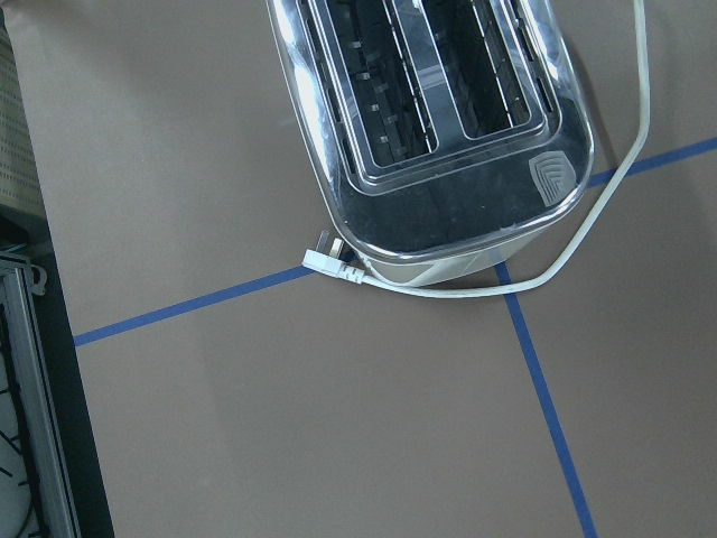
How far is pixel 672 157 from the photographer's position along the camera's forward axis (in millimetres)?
447

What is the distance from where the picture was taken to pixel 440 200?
0.924 ft

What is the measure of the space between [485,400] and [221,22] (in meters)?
0.43

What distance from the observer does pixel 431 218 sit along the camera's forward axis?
28.1 cm

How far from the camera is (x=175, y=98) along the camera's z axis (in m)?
0.50

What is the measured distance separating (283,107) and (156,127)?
12.6 cm

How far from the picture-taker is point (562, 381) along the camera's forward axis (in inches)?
17.11

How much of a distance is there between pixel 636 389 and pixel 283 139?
0.38 metres

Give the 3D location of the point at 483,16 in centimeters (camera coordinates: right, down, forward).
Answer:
(7.4, -15.0, 30.6)

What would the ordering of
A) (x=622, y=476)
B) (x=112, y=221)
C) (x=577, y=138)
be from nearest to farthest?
(x=577, y=138)
(x=622, y=476)
(x=112, y=221)

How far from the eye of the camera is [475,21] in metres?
0.32

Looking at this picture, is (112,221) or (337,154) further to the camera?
(112,221)

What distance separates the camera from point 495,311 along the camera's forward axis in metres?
0.45

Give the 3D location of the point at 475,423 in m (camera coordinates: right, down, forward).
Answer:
(0.099, 0.128, 0.438)

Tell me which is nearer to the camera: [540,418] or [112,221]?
[540,418]

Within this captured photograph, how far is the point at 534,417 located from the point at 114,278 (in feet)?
1.30

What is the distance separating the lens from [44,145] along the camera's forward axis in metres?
0.51

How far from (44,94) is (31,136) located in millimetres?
44

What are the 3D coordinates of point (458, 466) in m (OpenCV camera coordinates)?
(0.084, 0.164, 0.435)

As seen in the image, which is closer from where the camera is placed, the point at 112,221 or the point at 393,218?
the point at 393,218

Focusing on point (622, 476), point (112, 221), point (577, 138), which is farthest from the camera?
point (112, 221)

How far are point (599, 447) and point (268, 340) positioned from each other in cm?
29.3

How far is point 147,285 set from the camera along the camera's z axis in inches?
18.96
